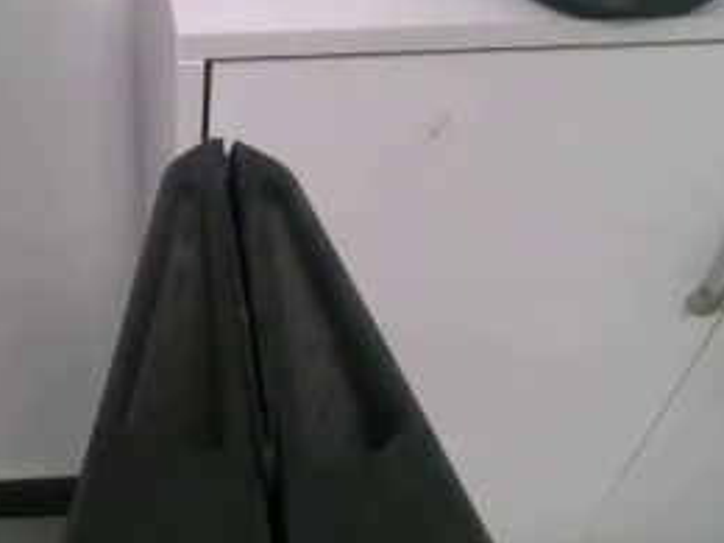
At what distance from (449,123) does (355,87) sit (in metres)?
0.044

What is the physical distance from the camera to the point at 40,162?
63.6 centimetres

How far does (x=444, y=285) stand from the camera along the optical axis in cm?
43.1

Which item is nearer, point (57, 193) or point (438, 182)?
point (438, 182)

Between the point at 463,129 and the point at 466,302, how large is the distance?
0.322 feet

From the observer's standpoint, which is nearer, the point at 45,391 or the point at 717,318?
the point at 717,318

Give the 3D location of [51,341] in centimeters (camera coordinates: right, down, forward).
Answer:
(-26.7, 6.2, 75.4)

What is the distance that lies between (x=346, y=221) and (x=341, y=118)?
0.172 ft

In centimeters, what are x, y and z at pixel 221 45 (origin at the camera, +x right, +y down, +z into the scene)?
(-5.1, -8.2, 32.3)

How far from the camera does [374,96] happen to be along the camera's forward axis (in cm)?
35.2

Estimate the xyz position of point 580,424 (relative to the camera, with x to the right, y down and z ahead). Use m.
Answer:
(0.113, 0.082, 0.535)

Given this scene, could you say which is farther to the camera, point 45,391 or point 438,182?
point 45,391

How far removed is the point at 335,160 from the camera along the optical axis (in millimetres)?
375

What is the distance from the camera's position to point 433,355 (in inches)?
18.20

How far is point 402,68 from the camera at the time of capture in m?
0.347

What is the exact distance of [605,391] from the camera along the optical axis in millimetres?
518

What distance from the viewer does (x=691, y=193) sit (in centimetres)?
43.1

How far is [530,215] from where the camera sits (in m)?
0.415

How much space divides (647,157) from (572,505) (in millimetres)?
264

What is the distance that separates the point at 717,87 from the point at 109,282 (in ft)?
1.592

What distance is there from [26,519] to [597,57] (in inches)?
29.67
